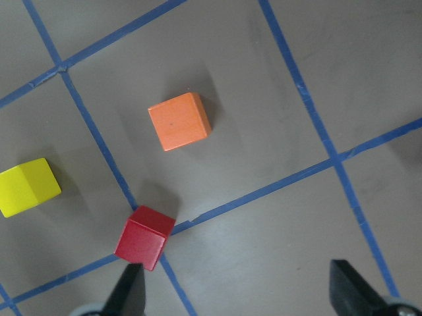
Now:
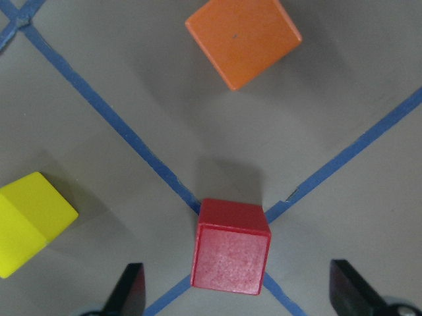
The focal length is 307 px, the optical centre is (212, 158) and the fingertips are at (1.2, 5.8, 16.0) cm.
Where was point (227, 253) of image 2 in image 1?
[140, 241]
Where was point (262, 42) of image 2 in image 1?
[184, 131]
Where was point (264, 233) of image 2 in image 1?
[163, 235]
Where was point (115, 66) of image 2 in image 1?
[109, 112]
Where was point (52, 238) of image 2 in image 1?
[41, 202]
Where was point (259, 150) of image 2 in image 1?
[182, 185]
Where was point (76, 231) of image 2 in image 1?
[56, 202]
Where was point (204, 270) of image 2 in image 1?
[124, 247]
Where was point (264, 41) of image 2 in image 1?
[185, 131]
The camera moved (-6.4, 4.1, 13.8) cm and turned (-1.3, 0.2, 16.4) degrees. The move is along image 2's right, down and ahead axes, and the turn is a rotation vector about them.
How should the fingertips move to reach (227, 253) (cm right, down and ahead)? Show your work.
In image 1: (140, 241)
Lens distortion: small
Corrected for the turn = (140, 241) rotated by (1.3, -0.2, -16.4) degrees = (165, 251)
Parallax in x = 165 - 227 = -62 px
Pixels from centre = 165 - 212 = -47 px
Depth = (focal length * move right - pixels from centre * move ahead) / parallax = (307 * (-6.4) - (-47) * 13.8) / (-62) = (-1964.8 - (-648.6)) / (-62) = -1316.2 / (-62) = 21.2 cm
Right of the camera = (x - centre x) * depth / focal length = (227 - 212) * 21.2 / 307 = 1.0 cm
Down from the camera = (y - centre y) * depth / focal length = (253 - 158) * 21.2 / 307 = 6.6 cm
From the fingertips = (right, down, depth) - fingertips = (1.0, 6.6, 21.2) - (1.2, 5.8, 16.0) = (-0.2, 0.8, 5.2) cm
Would closing now pinch that exact spot? no
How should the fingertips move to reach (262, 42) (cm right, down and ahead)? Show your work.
In image 1: (184, 131)
Lens distortion: small
Corrected for the turn = (184, 131) rotated by (1.3, -0.2, -16.4) degrees = (175, 133)
Parallax in y = 133 - 42 = 91 px
Pixels from centre = 133 - 158 = -25 px
Depth = (focal length * move down - pixels from centre * move ahead) / parallax = (307 * 4.1 - (-25) * 13.8) / 91 = (1258.7 - (-345)) / 91 = 1603.7 / 91 = 17.6 cm
Right of the camera = (x - centre x) * depth / focal length = (262 - 212) * 17.6 / 307 = 2.9 cm
Down from the camera = (y - centre y) * depth / focal length = (42 - 158) * 17.6 / 307 = -6.7 cm
From the fingertips = (right, down, depth) - fingertips = (2.9, -6.7, 17.6) - (1.2, 5.8, 16.0) = (1.7, -12.5, 1.6) cm
Would closing now pinch that exact spot? no
